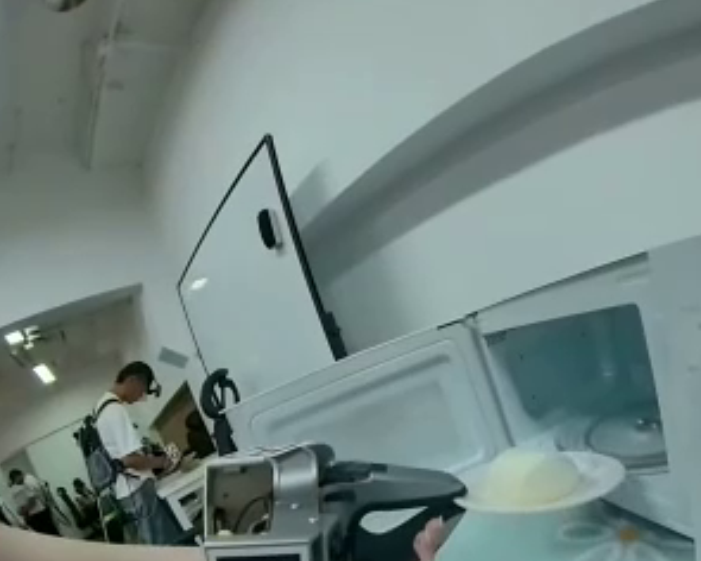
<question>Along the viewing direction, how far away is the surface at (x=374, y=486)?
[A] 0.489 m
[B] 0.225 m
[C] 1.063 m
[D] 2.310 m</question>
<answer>[B] 0.225 m</answer>
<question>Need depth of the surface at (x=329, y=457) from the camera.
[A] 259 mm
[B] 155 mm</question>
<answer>[A] 259 mm</answer>
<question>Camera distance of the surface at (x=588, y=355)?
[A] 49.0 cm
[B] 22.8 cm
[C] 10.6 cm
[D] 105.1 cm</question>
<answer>[A] 49.0 cm</answer>
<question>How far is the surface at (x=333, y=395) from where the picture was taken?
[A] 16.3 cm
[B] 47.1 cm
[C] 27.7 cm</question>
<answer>[B] 47.1 cm</answer>
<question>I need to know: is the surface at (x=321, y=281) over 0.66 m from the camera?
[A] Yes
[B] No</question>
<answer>[A] Yes</answer>
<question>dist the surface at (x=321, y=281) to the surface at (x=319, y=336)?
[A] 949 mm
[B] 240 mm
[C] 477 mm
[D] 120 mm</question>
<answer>[C] 477 mm</answer>
